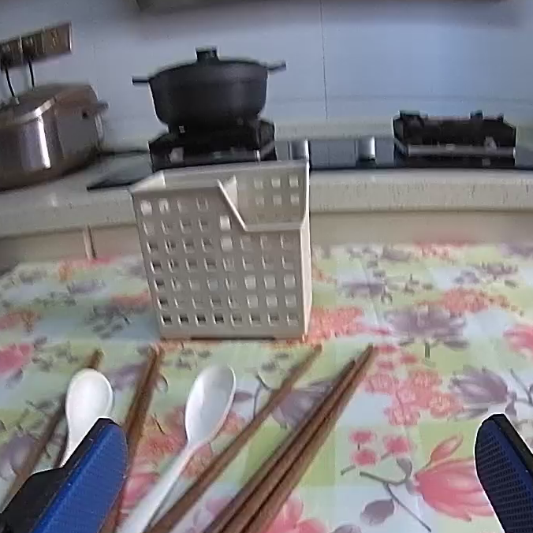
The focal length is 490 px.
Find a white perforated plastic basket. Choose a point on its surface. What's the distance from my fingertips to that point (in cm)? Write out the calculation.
Where the fingertips would meet: pixel (306, 431), depth ≈ 12.9 cm
White perforated plastic basket: pixel (226, 243), depth ≈ 41.0 cm
Ahead = object depth - fingertip depth = 41.0 - 12.9 = 28.1 cm
Right of the fingertips ≈ -6.5 cm
Down from the fingertips ≈ -8.2 cm
Straight-line distance = √(ahead² + right² + down²) = √(28.1² + (-6.5)² + (-8.2)²) = 30.0 cm
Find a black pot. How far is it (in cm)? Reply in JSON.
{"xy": [204, 93], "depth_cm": 80.0}
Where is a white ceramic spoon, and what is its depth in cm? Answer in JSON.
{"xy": [209, 403], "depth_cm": 33.6}
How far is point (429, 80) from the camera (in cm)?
110.2
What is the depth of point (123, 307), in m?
0.535
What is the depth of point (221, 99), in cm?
81.6
